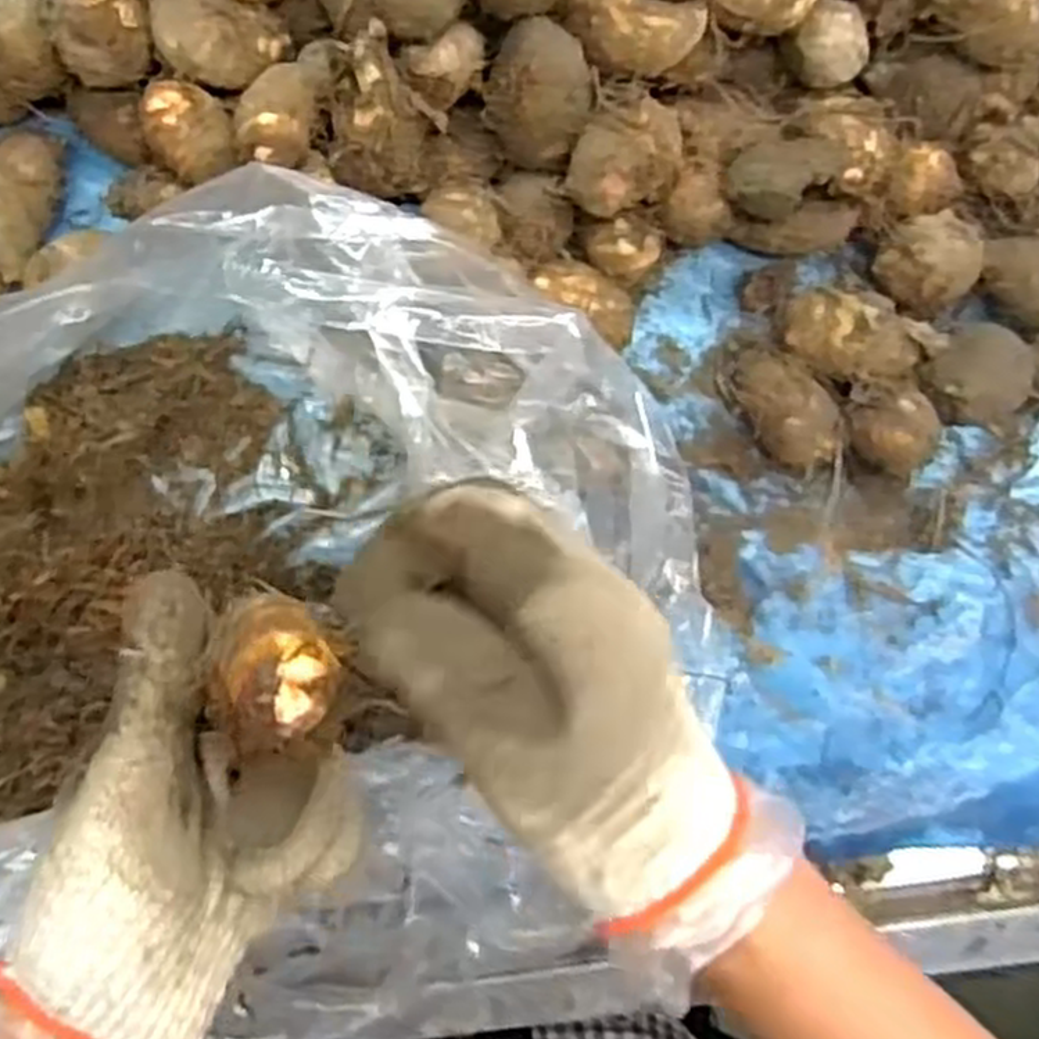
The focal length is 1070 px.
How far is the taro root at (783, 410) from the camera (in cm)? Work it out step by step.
Opposite edges: (733, 356), (838, 464)
Physical span ≈ 6.6 cm
Span in pixels = √((838 - 733)² + (464 - 356)²) = 151 px
Distance = focal length · physical span / span in pixels = 1070 · 6.6 / 151 = 46.8 cm
